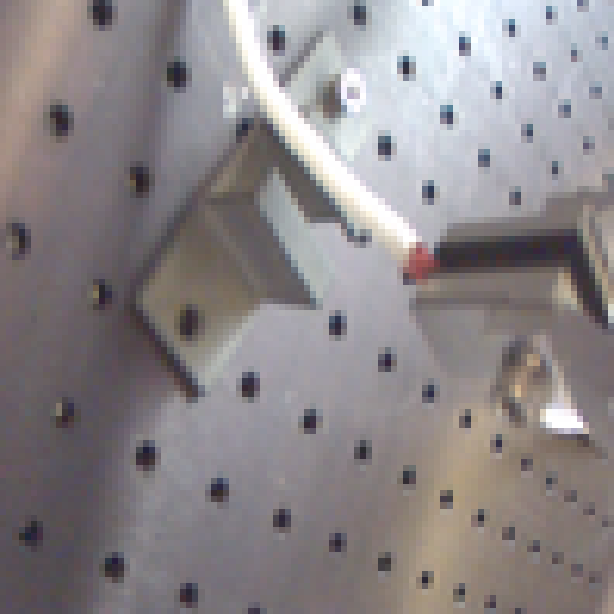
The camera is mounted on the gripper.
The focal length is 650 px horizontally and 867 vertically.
1. Tell me the distance from the viewpoint to the spot at x=424, y=443. Reply in plain English.
The spot at x=424, y=443 appears at a camera distance of 23.5 centimeters.
2. Give me the range from the camera to the spot at x=579, y=139. Reply in plain English.
The depth of the spot at x=579, y=139 is 29.5 centimeters.
3. Does the spot at x=21, y=170 or the spot at x=344, y=120 sit farther from the camera? Reply in plain English.
Measured from the camera, the farther of the spot at x=21, y=170 and the spot at x=344, y=120 is the spot at x=344, y=120.
4. From the camera's viewpoint, is the spot at x=158, y=313 closer in than the spot at x=468, y=610? (Y/N)
Y
